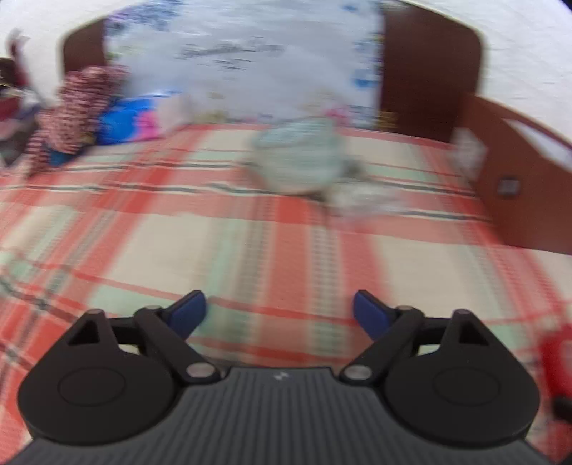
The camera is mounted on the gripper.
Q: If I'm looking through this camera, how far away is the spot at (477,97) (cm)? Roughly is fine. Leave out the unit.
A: 24
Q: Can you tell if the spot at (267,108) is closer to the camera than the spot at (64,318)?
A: nope
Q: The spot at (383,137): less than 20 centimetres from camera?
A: nope
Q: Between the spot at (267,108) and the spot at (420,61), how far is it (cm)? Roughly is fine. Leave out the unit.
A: 27
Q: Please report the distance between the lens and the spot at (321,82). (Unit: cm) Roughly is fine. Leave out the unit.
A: 37
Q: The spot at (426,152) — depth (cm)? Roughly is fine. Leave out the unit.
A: 34
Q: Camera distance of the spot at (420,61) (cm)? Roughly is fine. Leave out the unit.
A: 32
